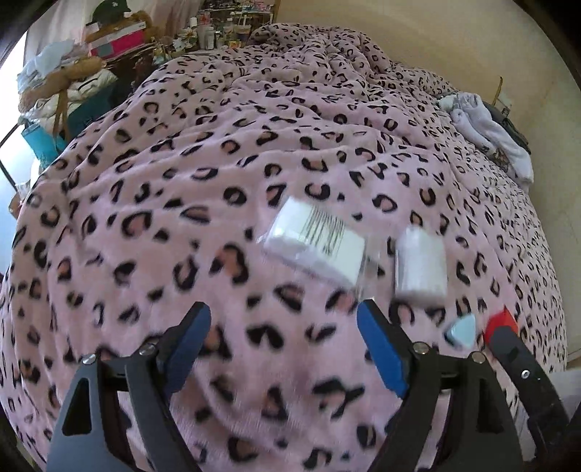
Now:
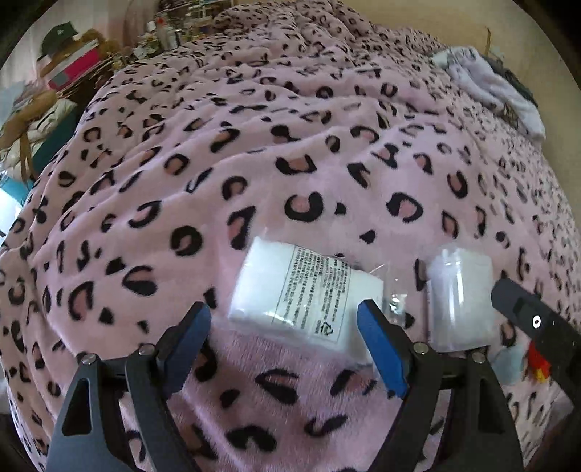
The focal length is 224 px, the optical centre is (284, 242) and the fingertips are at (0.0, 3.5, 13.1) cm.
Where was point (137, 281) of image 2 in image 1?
[194, 215]
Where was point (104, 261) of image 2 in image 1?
[164, 198]
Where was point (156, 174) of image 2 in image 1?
[214, 149]
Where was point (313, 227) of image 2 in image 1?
[322, 203]
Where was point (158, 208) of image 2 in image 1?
[215, 172]
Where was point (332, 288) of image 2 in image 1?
[333, 231]
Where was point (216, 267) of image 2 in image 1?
[256, 215]
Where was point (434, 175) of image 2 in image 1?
[410, 187]
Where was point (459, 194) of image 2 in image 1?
[427, 203]
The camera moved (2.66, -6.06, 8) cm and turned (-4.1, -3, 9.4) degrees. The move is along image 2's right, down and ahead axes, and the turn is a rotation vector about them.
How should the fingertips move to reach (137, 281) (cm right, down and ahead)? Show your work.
Match in image 1: (194, 215)
Lens distortion: too large to triangulate
Estimated depth ≈ 14.6 cm
Right of the camera ≈ -11.5 cm
Down from the camera ≈ 3.1 cm
Offset = (right, down, depth) - fingertips = (-11.5, 3.1, 14.6) - (0.0, 3.5, 13.1) = (-11.5, -0.4, 1.5) cm
Is that point where the fingertips would close? no
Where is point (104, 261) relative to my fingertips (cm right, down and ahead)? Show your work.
Match in image 1: (164, 198)
Lens distortion: too large to triangulate
Estimated depth ≈ 14.9 cm
Right of the camera ≈ -15.8 cm
Down from the camera ≈ 1.7 cm
Offset = (right, down, depth) - fingertips = (-15.8, 1.7, 14.9) - (0.0, 3.5, 13.1) = (-15.8, -1.8, 1.8) cm
Is that point where the fingertips would close? no
